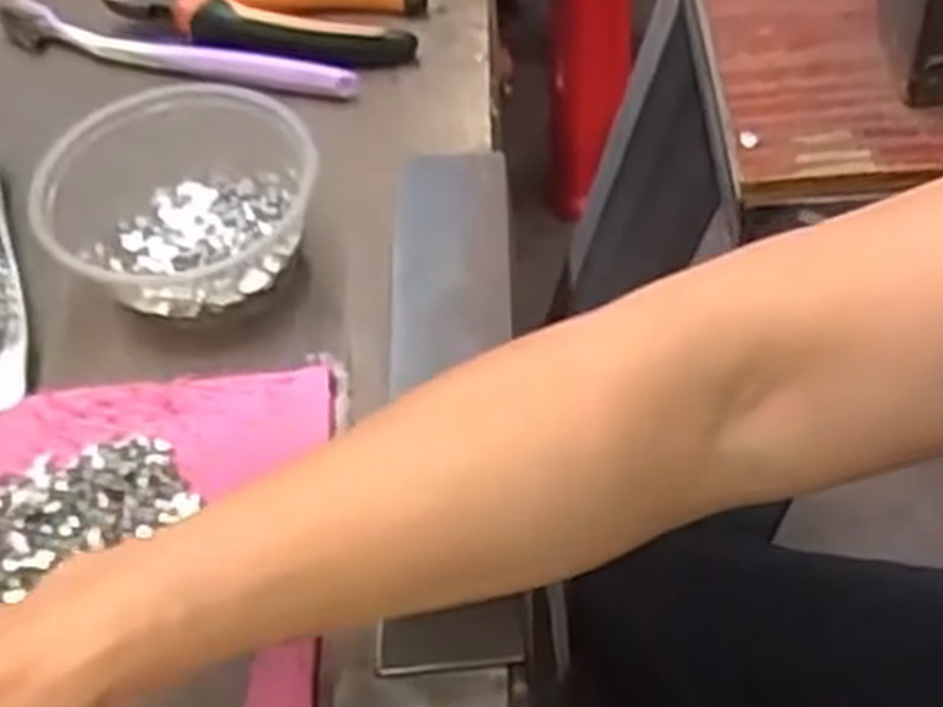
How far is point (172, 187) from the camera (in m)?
0.463
